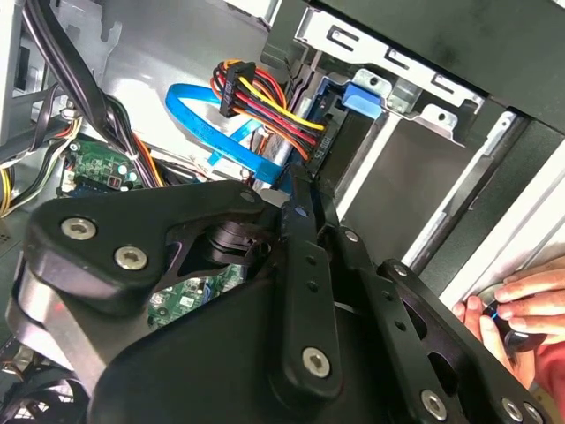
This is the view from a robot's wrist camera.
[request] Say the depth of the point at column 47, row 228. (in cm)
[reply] 6.8 centimetres.
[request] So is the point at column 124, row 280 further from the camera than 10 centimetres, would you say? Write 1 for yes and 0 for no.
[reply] 0
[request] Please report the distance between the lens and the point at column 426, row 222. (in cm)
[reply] 17.2 centimetres.
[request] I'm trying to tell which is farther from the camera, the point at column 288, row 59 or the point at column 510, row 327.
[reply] I think the point at column 510, row 327.
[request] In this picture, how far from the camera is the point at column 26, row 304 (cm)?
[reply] Depth: 7.3 centimetres.
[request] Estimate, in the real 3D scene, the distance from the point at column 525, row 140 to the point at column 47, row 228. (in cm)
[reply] About 17.3 centimetres apart.
